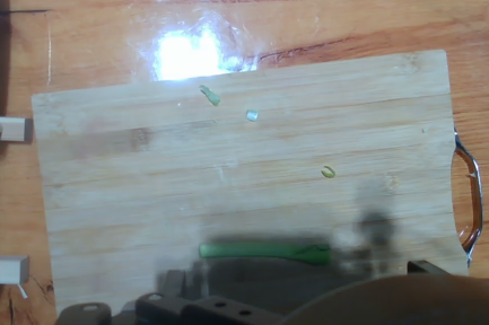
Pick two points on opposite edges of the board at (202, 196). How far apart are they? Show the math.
Actual size ≈ 32.4 cm
Endpoints: (47, 214), (450, 169)
Apparent size = √((450 - 47)² + (214 - 169)²) = 406 px
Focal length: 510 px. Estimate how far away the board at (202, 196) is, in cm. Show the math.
Distance from the camera = focal length · actual size / apparent size = 510 · 32.4 / 406 = 40.7 cm
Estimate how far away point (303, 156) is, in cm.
40.8
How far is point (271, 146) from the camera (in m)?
0.41
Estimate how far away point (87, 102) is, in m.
0.41
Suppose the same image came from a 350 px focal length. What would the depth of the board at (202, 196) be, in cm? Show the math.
Distance from the camera = focal length · actual size / apparent size = 350 · 32.4 / 406 = 27.9 cm
